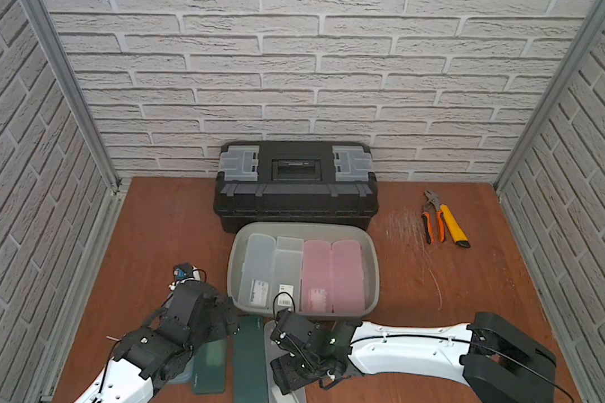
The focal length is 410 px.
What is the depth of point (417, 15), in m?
0.89
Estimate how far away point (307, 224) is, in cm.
105.1
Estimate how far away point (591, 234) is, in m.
0.90
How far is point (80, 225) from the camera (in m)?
1.10
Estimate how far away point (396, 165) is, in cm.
123.4
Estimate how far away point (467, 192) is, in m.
1.22
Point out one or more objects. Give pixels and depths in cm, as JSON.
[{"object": "black plastic toolbox", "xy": [264, 182], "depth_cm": 98.7}, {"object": "yellow utility knife", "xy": [460, 239], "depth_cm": 109.1}, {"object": "orange handled pliers", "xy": [434, 202], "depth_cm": 118.4}]
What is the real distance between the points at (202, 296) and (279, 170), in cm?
47.6
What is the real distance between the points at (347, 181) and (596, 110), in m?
0.56
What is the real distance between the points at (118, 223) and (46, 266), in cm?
24.0
